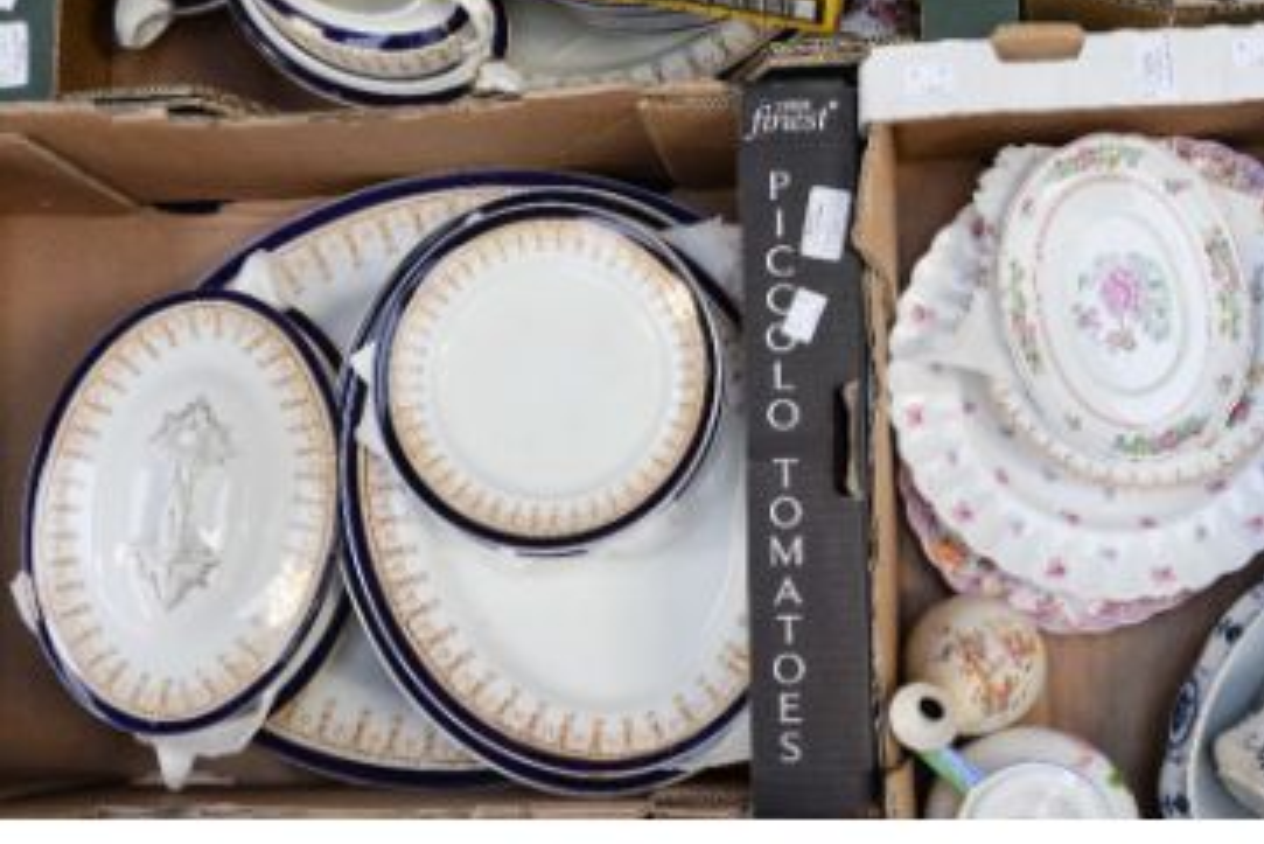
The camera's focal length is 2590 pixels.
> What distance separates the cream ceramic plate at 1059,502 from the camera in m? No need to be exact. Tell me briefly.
The camera is 1.3m from the cream ceramic plate at 1059,502.
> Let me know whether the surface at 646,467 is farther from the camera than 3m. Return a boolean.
False
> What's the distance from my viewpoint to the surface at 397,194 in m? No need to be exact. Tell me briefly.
1.4m, roughly.
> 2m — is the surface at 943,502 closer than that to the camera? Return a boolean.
True
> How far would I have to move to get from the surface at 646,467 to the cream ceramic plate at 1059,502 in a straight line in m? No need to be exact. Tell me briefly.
It's about 0.2m.
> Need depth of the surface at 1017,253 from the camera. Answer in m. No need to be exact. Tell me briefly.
It's roughly 1.3m from the lens.
